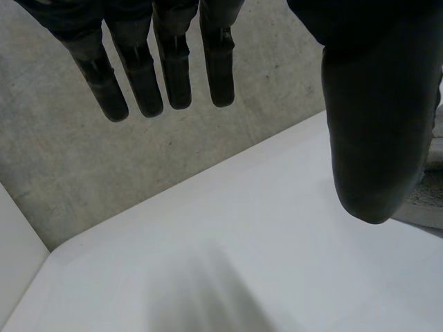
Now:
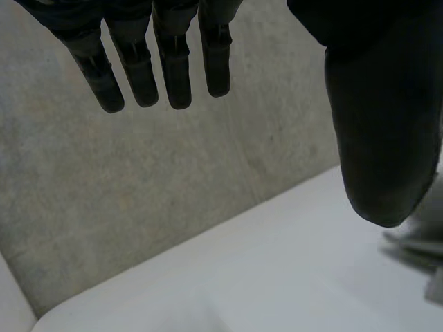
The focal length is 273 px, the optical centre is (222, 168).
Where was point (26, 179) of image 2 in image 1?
[22, 120]
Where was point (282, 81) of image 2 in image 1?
[279, 15]
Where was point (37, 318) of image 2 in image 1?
[49, 251]
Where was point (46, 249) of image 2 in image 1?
[50, 189]
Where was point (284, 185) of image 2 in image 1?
[280, 125]
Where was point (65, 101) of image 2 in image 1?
[52, 37]
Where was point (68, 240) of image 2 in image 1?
[71, 180]
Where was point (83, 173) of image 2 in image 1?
[79, 114]
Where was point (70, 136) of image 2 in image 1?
[62, 76]
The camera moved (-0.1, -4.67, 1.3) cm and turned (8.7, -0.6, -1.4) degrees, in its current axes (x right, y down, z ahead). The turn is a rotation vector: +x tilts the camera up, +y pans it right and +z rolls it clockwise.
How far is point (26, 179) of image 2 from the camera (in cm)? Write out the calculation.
Same point in image 1: (22, 120)
Lens distortion: small
With the camera's turn undone = (22, 120) rotated by (-8.7, 0.6, 1.4) degrees = (30, 157)
Shift in y = 157 − 179 = -22 px
Pixels from centre = 157 − 168 = -11 px
Depth = (focal length × move down − pixels from centre × move ahead) ÷ shift = (273 × (-4.67) − (-11) × 1.3) ÷ (-22) = (-1274.91 − (-14.3)) ÷ (-22) = -1260.61 ÷ (-22) = 57.3 cm
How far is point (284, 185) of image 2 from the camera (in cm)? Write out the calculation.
Same point in image 1: (280, 125)
Lens distortion: small
With the camera's turn undone = (280, 125) rotated by (-8.7, 0.6, 1.4) degrees = (283, 168)
Shift in y = 168 − 185 = -17 px
Pixels from centre = 168 − 168 = 0 px
Depth = (focal length × move down − pixels from centre × move ahead) ÷ shift = (273 × (-4.67) − 0 × 1.3) ÷ (-17) = (-1274.91 − 0) ÷ (-17) = -1274.91 ÷ (-17) = 75.0 cm
